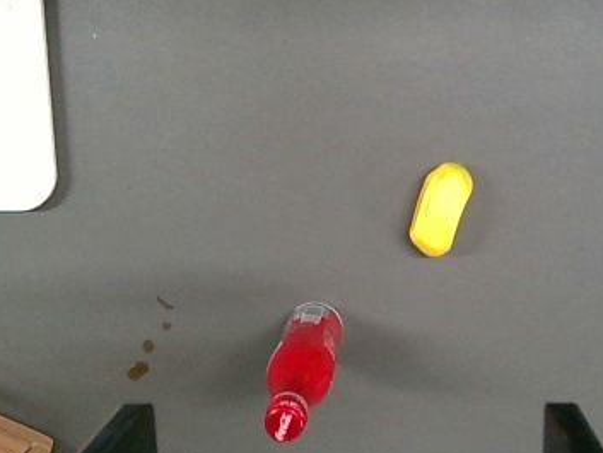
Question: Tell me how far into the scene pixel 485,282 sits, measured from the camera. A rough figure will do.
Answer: approx. 61 centimetres

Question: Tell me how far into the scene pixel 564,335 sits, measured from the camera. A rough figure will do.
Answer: approx. 61 centimetres

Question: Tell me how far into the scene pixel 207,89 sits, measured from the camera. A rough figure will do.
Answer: approx. 61 centimetres

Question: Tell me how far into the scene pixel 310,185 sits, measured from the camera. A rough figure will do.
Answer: approx. 61 centimetres

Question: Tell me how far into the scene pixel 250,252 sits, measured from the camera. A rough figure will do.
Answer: approx. 63 centimetres

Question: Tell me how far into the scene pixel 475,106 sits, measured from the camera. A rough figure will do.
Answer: approx. 58 centimetres

